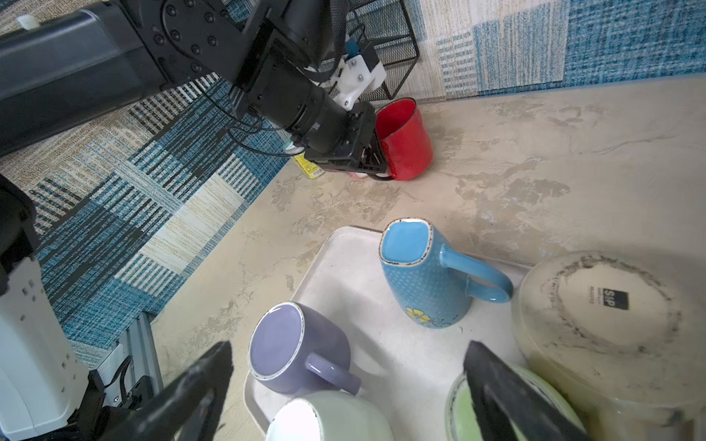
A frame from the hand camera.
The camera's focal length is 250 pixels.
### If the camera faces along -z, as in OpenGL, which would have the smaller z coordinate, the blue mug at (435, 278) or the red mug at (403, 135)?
the red mug

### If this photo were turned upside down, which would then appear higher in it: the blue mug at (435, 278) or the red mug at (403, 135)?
the blue mug

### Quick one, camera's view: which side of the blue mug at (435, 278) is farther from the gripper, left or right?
right

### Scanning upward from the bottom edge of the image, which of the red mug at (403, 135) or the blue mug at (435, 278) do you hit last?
the red mug

